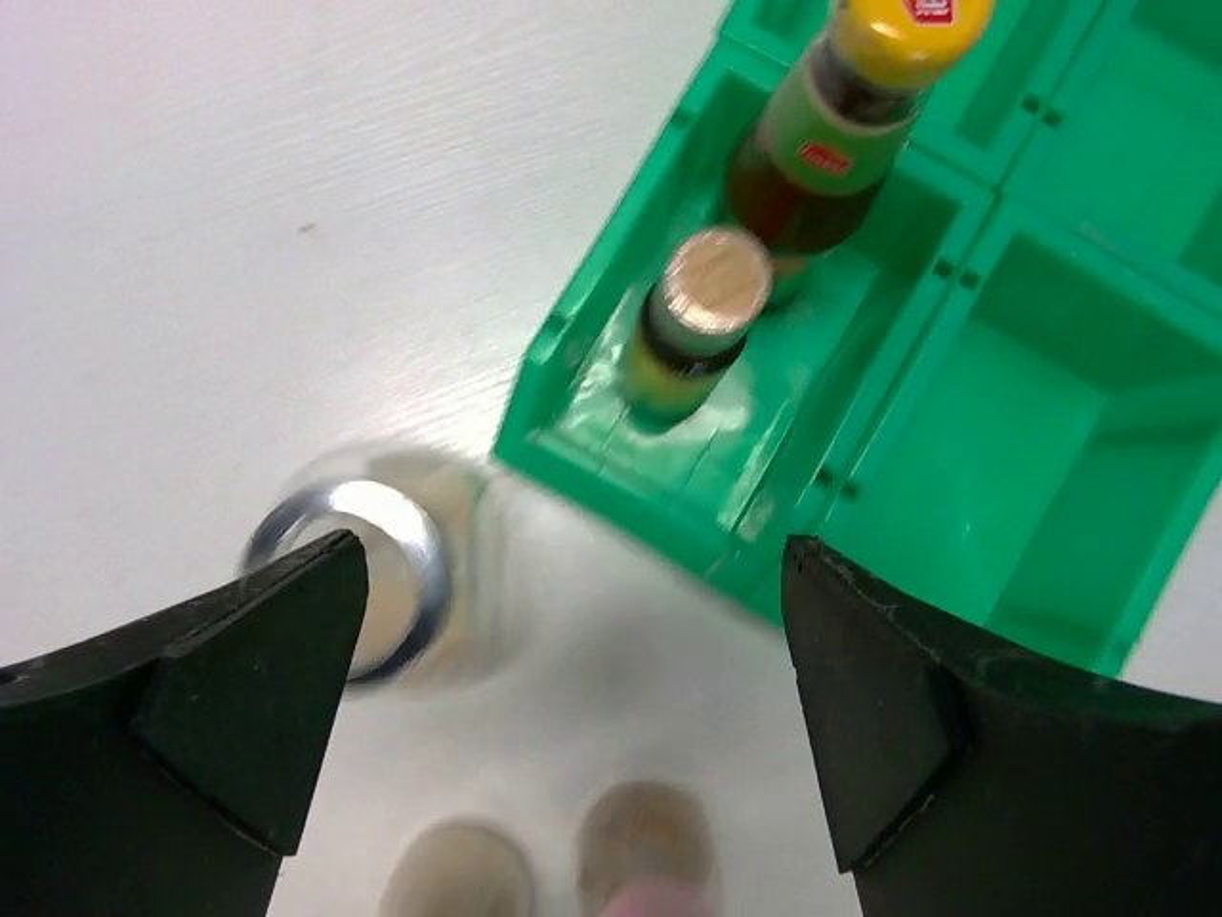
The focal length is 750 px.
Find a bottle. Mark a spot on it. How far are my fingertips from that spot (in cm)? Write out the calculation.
Where the fingertips would meet: at (569, 550), depth ≈ 14.9 cm
Bottle: at (808, 170), depth ≈ 21.3 cm
Forward = object depth - fingertip depth = 21.3 - 14.9 = 6.4 cm
Right of the fingertips ≈ 6.6 cm
Down from the fingertips ≈ -10.1 cm
Straight-line distance = √(forward² + right² + down²) = √(6.4² + 6.6² + (-10.1)²) = 13.7 cm
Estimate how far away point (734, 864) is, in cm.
33.7
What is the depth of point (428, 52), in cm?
35.1
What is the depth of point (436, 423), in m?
0.345
